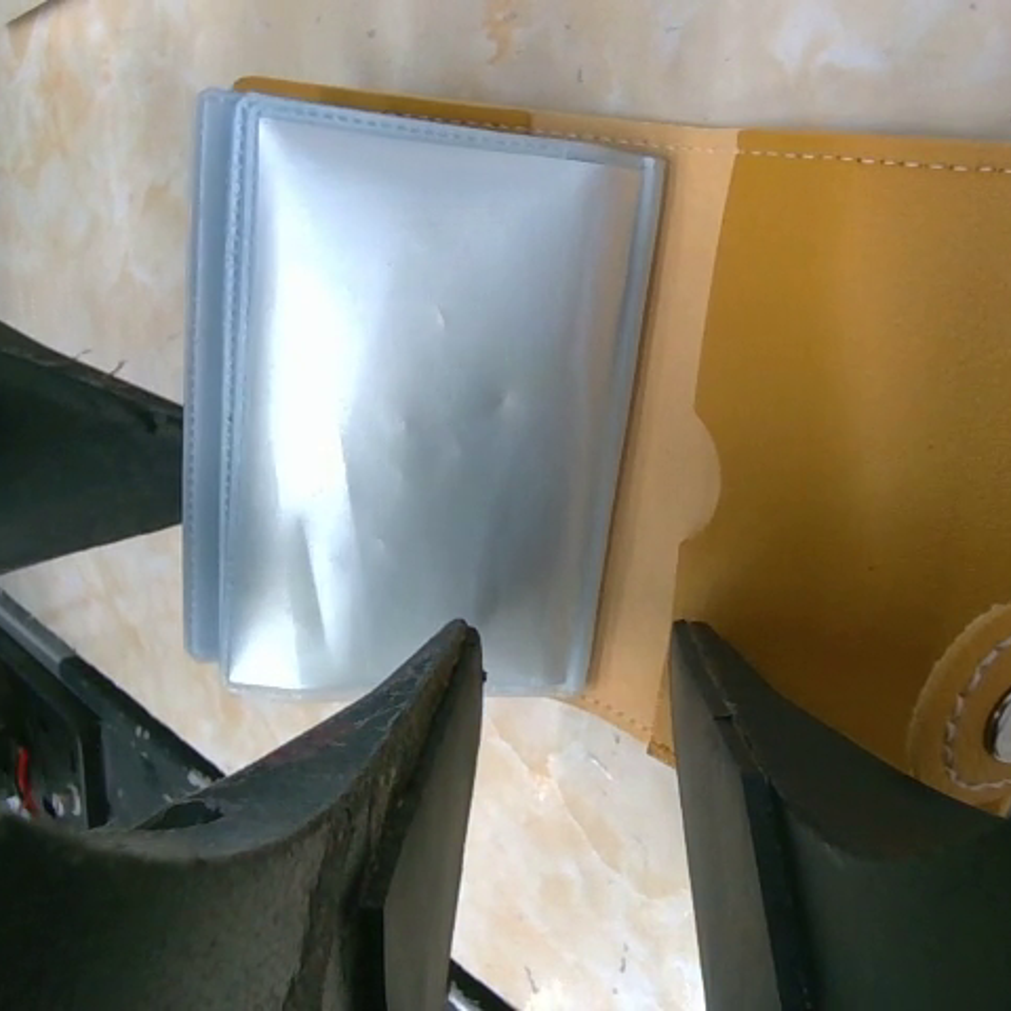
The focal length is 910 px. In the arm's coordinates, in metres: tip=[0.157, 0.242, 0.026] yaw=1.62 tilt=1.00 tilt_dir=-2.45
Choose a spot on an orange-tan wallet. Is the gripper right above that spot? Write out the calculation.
Orange-tan wallet: at (904, 295)
Spot straight below the gripper: (638, 621)
Error right in the image ≈ 0.050 m
Error up in the image ≈ 0.052 m
Image right, in the arm's axes = (cos(yaw), sin(yaw)) = (cos(1.62), sin(1.62)) = (-0.049, 0.999)
Image up, in the arm's axes = (-sin(yaw), cos(yaw)) = (-0.999, -0.049)
Move = error right × image right + error up × image up = 0.050 × (-0.049, 0.999) + 0.052 × (-0.999, -0.049) = (-0.054, 0.047) m
Target = tip + move = (0.157, 0.242) + (-0.054, 0.047) = (0.103, 0.289) m
Distance to move = √((-0.054)² + 0.047²) = 0.072 m
Lined up (within 0.02 m)? 0.072 ≥ 0.02, so no
